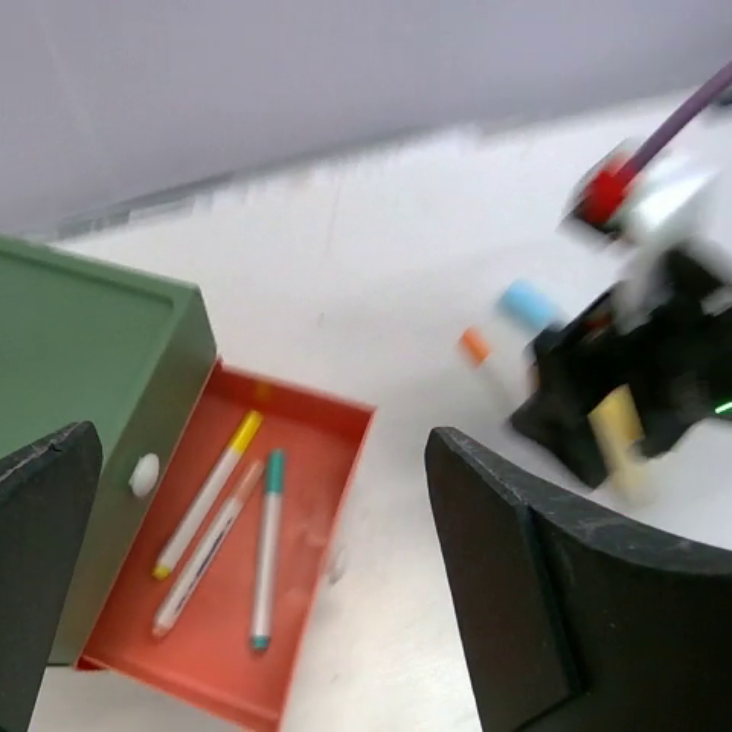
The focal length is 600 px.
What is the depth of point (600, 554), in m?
0.07
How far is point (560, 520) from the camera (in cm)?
8.5
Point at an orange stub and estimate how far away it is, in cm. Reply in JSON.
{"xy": [473, 343], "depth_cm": 53.1}
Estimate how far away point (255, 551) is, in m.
0.38
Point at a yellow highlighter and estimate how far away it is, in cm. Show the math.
Pixel: (247, 430)
Endpoints: (157, 578), (258, 411)
Size in the image = sqrt((258 - 157)**2 + (578 - 411)**2) = 195 px
Actual size ~ 12.6 cm
Distance = focal length * actual size / size in the image = 600 * 12.6 / 195 = 38.8 cm
